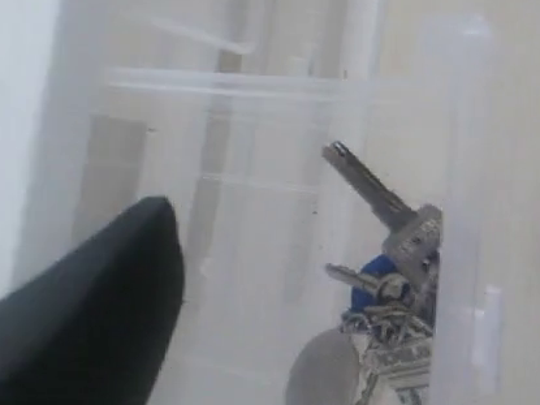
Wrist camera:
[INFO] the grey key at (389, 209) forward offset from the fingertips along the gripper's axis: 9.7 centimeters
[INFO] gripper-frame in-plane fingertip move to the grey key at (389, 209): 1.0 centimeters to the right, then 4.0 centimeters down
